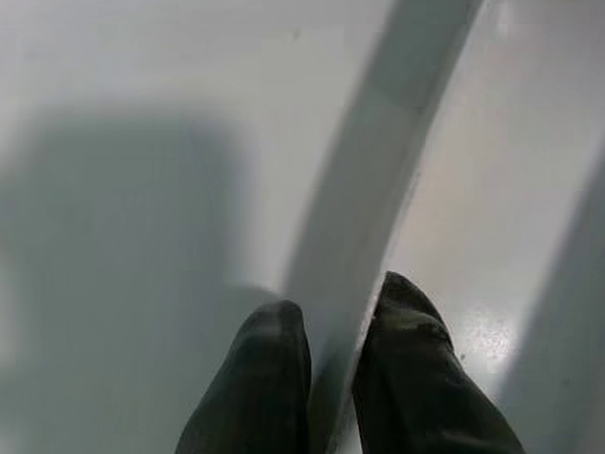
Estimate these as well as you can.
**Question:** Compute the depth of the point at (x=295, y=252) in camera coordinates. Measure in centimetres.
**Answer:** 12.7

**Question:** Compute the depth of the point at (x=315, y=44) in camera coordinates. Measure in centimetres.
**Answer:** 13.7

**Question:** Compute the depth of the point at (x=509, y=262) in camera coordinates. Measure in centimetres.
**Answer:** 11.2

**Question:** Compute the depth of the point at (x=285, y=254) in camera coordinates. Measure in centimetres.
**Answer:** 12.7

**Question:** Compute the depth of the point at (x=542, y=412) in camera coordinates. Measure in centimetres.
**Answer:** 10.4

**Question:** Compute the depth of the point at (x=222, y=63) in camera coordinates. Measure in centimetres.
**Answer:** 14.3

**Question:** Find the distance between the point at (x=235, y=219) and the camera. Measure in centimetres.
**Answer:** 13.2

